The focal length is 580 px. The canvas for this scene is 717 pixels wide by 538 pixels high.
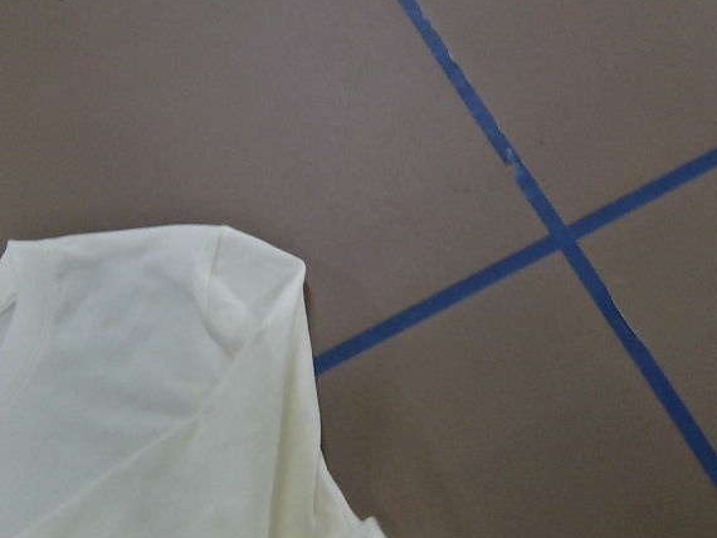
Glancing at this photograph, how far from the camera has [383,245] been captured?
344 mm

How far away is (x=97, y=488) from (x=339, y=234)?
0.631ft

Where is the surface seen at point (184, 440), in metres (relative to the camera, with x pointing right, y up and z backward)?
(-0.095, -0.093, -0.314)

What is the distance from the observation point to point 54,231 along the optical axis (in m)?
0.362

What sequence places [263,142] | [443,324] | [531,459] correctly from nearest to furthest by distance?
[531,459]
[443,324]
[263,142]

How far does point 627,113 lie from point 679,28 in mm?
74

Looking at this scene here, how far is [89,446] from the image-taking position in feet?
1.031

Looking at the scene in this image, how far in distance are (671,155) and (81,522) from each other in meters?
0.391

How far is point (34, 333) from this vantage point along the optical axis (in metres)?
0.340

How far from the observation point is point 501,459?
30.4 cm

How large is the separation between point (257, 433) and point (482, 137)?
21.9cm

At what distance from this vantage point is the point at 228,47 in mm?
395

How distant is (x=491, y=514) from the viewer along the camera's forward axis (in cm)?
29.7

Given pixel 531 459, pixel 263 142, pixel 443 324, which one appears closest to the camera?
pixel 531 459

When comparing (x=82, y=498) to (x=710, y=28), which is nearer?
(x=82, y=498)

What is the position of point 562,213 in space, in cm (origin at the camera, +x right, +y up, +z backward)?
(11.9, 3.3, -34.2)

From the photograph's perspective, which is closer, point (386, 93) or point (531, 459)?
point (531, 459)

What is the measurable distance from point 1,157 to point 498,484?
369 mm

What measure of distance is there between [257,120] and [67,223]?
0.137 metres

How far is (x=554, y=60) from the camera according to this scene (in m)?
0.373

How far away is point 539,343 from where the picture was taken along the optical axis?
1.053ft

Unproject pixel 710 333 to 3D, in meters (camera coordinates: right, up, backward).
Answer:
(0.189, -0.035, -0.317)

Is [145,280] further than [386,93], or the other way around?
[386,93]
